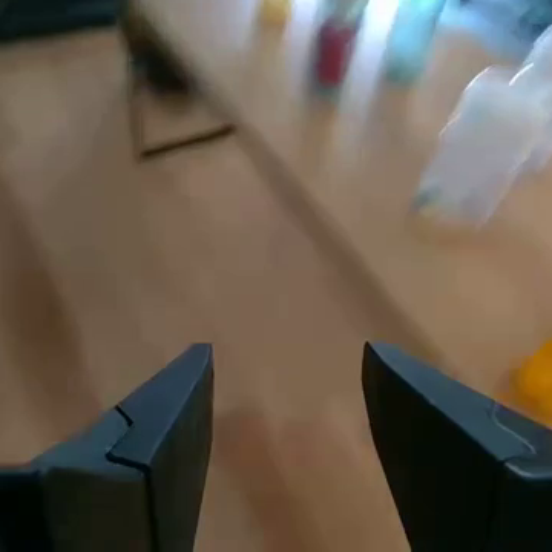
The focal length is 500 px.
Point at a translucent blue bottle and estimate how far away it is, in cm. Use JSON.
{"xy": [400, 40], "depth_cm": 27.4}
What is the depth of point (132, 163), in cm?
43.6
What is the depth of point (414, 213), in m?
0.222
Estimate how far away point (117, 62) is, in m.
0.527
